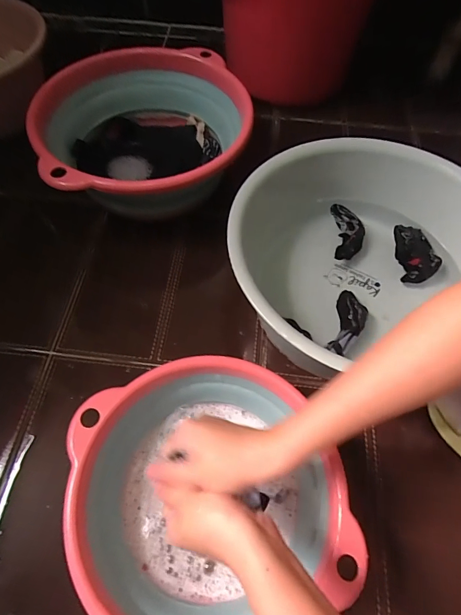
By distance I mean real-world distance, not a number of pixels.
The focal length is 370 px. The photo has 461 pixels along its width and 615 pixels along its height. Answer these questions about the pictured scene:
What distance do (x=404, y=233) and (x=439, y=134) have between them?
39.0cm

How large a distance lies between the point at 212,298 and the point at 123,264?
209mm

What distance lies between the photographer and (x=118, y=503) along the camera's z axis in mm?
420

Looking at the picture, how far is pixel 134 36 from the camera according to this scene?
99.3 cm

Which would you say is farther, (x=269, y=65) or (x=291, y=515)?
(x=269, y=65)

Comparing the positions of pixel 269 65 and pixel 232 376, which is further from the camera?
pixel 269 65

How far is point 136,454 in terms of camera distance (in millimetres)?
446

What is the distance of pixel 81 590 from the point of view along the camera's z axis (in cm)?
32.2

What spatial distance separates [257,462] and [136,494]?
0.211m

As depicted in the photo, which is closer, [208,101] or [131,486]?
[131,486]

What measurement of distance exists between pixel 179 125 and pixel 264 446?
65.3cm

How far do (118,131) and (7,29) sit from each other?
36.7cm

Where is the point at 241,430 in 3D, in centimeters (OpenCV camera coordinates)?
(1.0, 10.6, 32.1)

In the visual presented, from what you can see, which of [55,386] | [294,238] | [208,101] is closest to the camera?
[55,386]

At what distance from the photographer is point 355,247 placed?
578 mm

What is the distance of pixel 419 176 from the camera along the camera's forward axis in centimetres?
57.3

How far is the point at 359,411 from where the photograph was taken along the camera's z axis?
28.7cm

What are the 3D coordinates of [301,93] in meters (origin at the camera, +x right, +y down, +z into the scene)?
(0.191, -0.580, 0.996)

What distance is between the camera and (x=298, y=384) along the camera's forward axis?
1.725 feet

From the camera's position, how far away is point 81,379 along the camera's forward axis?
0.515 meters

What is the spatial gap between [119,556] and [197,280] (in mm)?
531

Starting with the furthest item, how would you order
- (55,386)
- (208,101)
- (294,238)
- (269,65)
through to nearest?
1. (269,65)
2. (208,101)
3. (294,238)
4. (55,386)

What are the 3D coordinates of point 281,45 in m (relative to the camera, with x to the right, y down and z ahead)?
(0.111, -0.570, 0.796)
